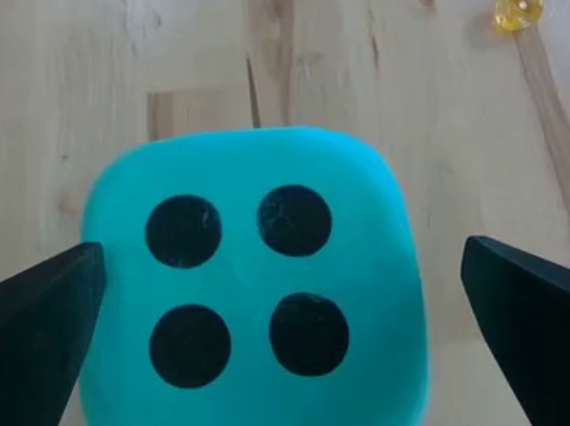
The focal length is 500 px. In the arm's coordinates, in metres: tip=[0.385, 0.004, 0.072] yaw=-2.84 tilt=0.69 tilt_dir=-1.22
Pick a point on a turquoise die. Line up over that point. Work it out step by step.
Turquoise die: at (254, 286)
Where the gripper would land: (295, 269)
Gap right in the picture: about -0.009 m
Gap up in the picture: about -0.003 m
Picture right, in the arm's axes = (cos(yaw), sin(yaw)) = (cos(-2.84), sin(-2.84)) = (-0.955, -0.297)
Picture up, in the arm's axes = (-sin(yaw), cos(yaw)) = (0.297, -0.955)
Move = gap right * picture right + gap up * picture up = -0.009 * (-0.955, -0.297) + (-0.003) * (0.297, -0.955) = (0.008, 0.006) m
New position = tip + move = (0.385, 0.004) + (0.008, 0.006) = (0.393, 0.010) m
Distance to move = sqrt(0.008^2 + 0.006^2) = 0.010 m
Lined up before the move (within 0.02 m)? 0.010 < 0.02, so yes
